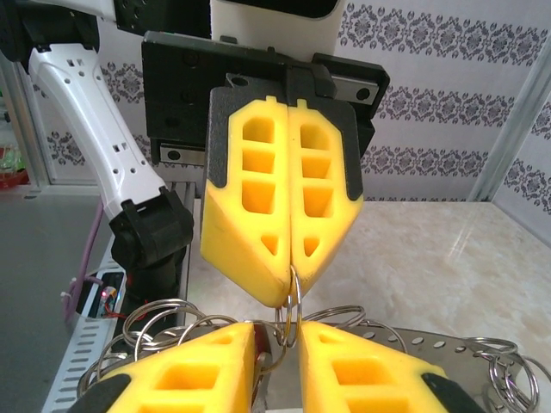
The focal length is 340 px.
Prompt: Is it the case that the surface at (51, 172) is closer to the camera than the surface at (131, 224)? Yes or no?
Response: No

Prompt: What's the 3D distance the surface at (332, 155) to the surface at (131, 224)?
Response: 12.2 inches

Prompt: quick q: the surface at (479, 333) under 32 inches from the cam? Yes or no?
Response: Yes

Prompt: When you look at this photo, can you tell me which of the two, the surface at (474, 31) or the surface at (110, 14), is positioned farther away from the camera that took it?
Response: The surface at (474, 31)

